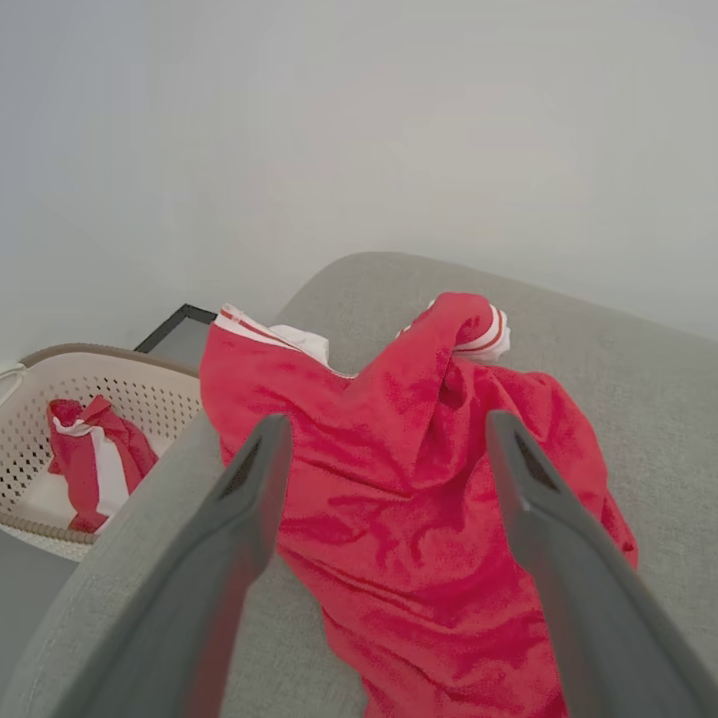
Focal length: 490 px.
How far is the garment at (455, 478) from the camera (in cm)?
28.7
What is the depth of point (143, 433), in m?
0.705
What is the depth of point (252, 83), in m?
0.600
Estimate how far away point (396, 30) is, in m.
0.505
